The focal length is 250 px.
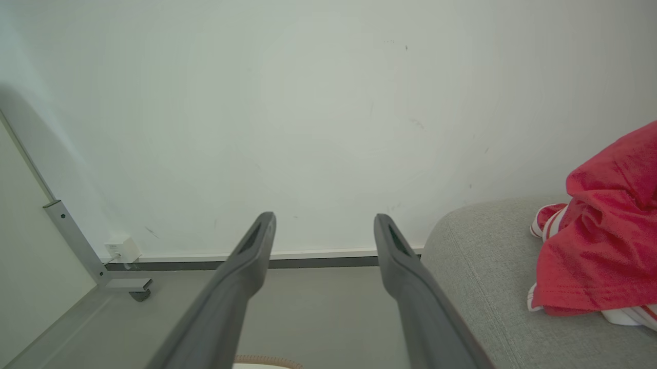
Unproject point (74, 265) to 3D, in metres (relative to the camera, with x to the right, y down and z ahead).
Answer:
(-0.784, 0.190, 0.734)

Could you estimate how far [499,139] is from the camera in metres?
0.571

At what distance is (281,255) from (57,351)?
0.708 meters

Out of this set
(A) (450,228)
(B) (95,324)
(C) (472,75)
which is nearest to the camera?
(A) (450,228)

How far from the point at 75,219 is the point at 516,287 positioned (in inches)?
51.94

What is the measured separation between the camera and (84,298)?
2.471 feet

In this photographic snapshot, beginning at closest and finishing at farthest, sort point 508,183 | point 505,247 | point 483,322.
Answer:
point 483,322, point 505,247, point 508,183

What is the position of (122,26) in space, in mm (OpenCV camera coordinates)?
(-493, -426, 567)

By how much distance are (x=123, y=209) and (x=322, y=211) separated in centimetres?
69.8

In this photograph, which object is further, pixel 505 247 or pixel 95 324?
pixel 95 324

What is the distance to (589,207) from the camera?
0.208m

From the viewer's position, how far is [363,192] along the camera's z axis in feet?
2.255

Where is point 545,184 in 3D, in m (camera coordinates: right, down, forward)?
(0.540, -0.048, 0.605)

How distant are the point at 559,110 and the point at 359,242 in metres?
0.575

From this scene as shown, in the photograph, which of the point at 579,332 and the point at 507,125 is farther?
the point at 507,125

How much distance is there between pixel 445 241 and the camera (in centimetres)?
38.5

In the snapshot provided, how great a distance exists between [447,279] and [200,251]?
82.4 cm

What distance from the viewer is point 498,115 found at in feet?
1.796

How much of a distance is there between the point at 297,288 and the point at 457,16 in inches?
30.69

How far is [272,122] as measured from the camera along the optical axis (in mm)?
630

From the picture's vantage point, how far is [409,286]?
0.073 m

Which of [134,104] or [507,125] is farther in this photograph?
[134,104]

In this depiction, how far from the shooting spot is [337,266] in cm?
82.1
